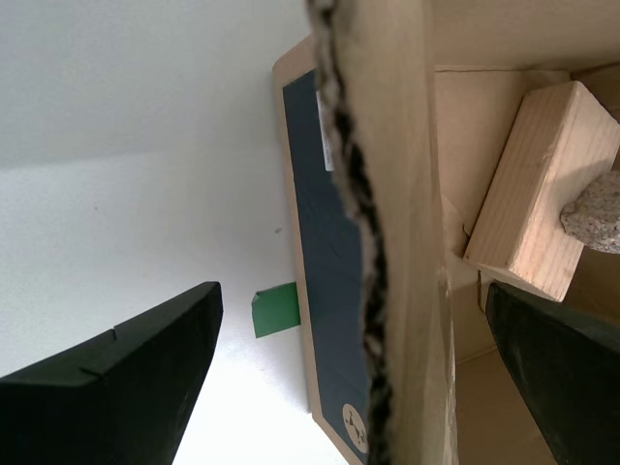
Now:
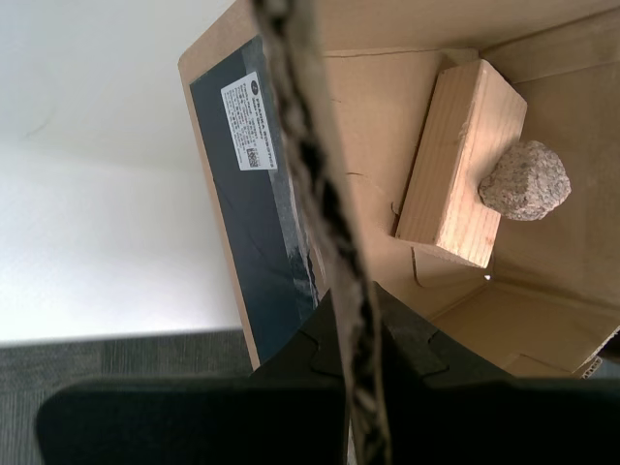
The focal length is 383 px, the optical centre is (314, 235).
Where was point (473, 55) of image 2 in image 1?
[564, 77]
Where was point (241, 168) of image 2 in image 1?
[327, 168]
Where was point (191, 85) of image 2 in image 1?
[284, 88]
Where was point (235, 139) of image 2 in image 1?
[321, 141]
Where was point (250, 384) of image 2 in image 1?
on the gripper
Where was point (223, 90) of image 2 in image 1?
[314, 93]
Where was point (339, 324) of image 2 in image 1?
on the gripper
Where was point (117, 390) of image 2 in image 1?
on the gripper
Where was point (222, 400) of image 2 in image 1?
on the gripper
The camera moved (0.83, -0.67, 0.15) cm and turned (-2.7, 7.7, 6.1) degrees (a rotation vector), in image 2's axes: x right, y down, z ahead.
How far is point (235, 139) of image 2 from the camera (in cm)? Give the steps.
Same point in image 1: (321, 141)
Lens distortion: small
With the camera's turn undone = (321, 141) rotated by (2.7, -7.7, -6.1) degrees = (258, 123)
Disparity in x = 258 - 235 = 23 px
Pixels from centre = 258 - 314 = -56 px
Depth = (focal length * move right - pixels from centre * move ahead) / disparity = (383 * 0.83 - (-56) * 0.15) / 23 = (317.89 - (-8.4)) / 23 = 326.29 / 23 = 14.2 cm
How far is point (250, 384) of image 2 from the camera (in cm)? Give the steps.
Same point in image 1: it moves with the camera, so can't triangulate
Depth ≈ 3.4 cm
